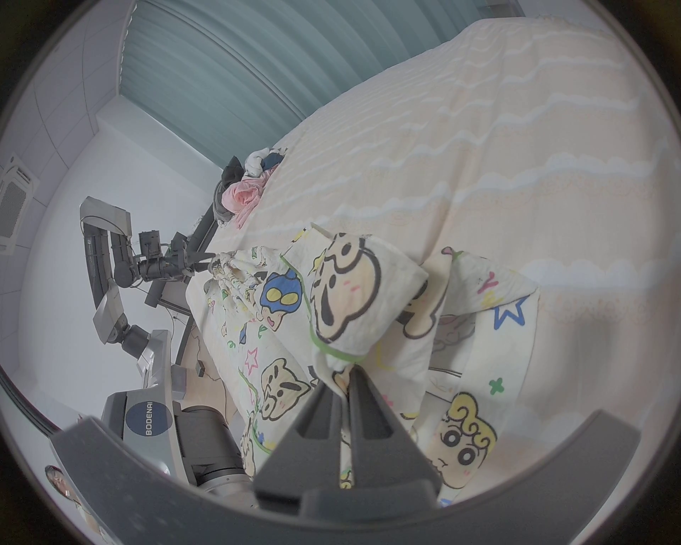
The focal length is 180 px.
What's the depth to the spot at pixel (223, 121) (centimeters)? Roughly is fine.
142 centimeters

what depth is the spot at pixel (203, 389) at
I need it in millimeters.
1256 millimeters

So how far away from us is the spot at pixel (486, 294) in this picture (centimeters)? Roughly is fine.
9 centimeters

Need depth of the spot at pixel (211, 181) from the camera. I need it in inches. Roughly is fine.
82 inches

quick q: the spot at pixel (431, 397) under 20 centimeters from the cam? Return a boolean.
True

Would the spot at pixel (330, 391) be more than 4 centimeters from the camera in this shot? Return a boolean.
True

